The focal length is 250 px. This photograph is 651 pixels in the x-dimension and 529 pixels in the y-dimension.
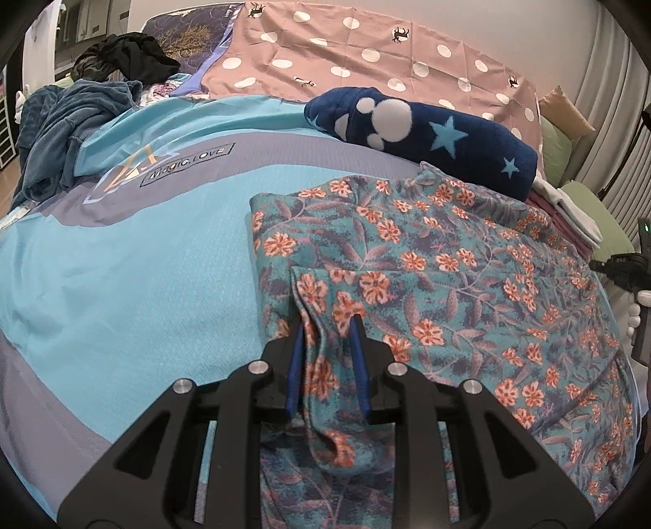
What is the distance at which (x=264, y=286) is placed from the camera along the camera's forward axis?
0.127 meters

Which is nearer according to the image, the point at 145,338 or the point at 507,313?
the point at 145,338

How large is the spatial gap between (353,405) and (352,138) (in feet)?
1.166

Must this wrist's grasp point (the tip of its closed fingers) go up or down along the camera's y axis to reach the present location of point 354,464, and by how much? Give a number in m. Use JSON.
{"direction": "down", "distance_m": 0.044}

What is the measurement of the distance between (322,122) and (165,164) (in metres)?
0.257

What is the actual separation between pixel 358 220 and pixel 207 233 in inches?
4.45

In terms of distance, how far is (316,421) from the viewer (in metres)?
0.083

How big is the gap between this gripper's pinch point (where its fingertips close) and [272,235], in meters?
0.059

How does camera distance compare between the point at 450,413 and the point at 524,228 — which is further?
the point at 524,228

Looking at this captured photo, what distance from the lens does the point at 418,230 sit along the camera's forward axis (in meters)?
0.179

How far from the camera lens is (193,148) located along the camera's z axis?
0.329 metres

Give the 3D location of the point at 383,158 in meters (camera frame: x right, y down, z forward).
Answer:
(0.069, -0.121, 0.284)

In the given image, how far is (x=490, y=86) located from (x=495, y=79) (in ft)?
0.249

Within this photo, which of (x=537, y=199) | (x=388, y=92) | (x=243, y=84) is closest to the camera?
(x=537, y=199)

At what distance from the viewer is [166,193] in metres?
0.255

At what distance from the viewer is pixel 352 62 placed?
2.228 feet

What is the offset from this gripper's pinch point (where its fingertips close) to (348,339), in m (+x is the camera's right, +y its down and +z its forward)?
(0.010, 0.002, -0.021)

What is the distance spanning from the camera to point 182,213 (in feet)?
0.690

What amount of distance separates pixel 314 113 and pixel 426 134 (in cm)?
18.4

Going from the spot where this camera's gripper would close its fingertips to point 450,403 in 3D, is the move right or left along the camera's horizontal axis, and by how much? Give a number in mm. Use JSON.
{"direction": "right", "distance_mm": 40}

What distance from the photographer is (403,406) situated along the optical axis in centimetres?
6.0

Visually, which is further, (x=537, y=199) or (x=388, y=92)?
(x=388, y=92)

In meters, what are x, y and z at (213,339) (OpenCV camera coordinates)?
(-0.058, 0.042, 0.114)

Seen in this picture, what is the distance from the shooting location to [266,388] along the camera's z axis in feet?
0.234

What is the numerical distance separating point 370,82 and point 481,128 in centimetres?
59.2

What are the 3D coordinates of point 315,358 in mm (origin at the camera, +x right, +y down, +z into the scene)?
(-5, 44, 103)

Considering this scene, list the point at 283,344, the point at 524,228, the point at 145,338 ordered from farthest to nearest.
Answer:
the point at 524,228
the point at 145,338
the point at 283,344
